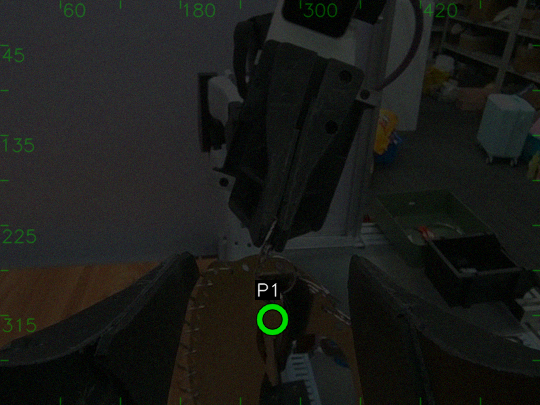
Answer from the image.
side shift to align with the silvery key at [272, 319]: right: 0.002 meters
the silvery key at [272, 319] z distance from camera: 0.180 meters
